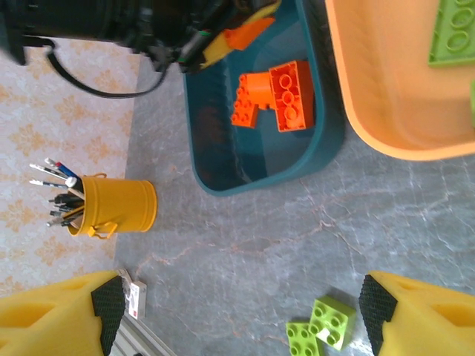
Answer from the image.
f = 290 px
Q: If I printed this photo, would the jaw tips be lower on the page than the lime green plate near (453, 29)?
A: Yes.
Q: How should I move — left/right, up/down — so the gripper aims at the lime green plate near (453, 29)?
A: To face the lime green plate near (453, 29) head-on, the hand should translate 15.3 cm to the right and 7.7 cm up.
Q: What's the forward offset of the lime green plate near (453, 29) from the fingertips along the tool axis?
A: Measured along the approach axis, the fingertips are short of the lime green plate near (453, 29) by 16.3 cm.
